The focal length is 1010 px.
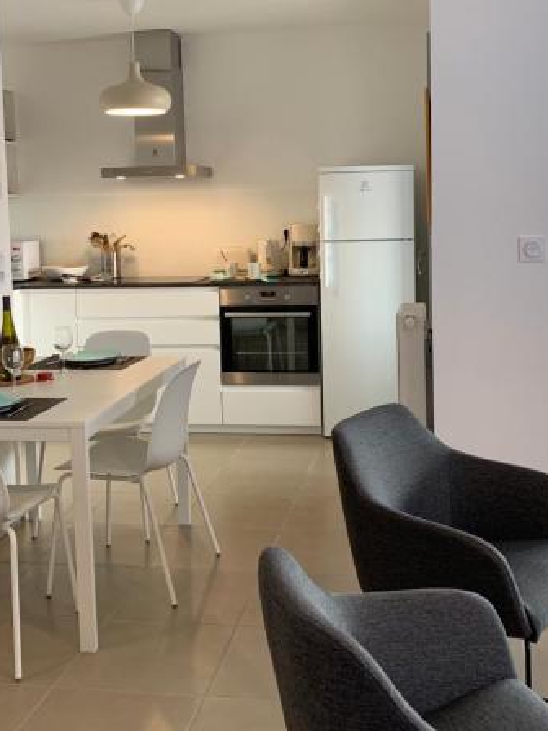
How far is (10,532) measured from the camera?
3247mm

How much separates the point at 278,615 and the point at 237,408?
468 centimetres

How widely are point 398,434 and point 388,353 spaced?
3158 millimetres

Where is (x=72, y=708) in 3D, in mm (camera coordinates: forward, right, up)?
(2989, -580, -983)

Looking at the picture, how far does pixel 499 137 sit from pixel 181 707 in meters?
2.19

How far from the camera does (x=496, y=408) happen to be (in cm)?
377

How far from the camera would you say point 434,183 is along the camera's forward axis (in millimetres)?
3666

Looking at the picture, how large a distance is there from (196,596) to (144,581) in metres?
0.27

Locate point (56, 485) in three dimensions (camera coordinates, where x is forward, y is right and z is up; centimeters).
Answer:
(367, -78, -43)

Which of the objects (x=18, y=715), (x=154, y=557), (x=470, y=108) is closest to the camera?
(x=18, y=715)

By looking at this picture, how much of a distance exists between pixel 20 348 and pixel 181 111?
3.09 m

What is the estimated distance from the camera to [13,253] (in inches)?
259

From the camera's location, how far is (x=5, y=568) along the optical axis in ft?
13.7

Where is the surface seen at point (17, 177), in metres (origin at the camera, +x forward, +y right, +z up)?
(6.91, -1.78, 1.30)

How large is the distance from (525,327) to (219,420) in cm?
300

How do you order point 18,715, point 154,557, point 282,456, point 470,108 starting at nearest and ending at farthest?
1. point 18,715
2. point 470,108
3. point 154,557
4. point 282,456

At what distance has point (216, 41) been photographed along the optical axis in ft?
21.6

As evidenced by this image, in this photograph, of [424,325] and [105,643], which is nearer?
[105,643]

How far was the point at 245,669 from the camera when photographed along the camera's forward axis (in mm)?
3220

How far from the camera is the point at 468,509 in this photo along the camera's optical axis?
117 inches

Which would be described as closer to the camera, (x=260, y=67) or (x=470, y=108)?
(x=470, y=108)

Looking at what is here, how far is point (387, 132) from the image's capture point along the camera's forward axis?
651 centimetres

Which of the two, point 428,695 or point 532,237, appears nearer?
point 428,695
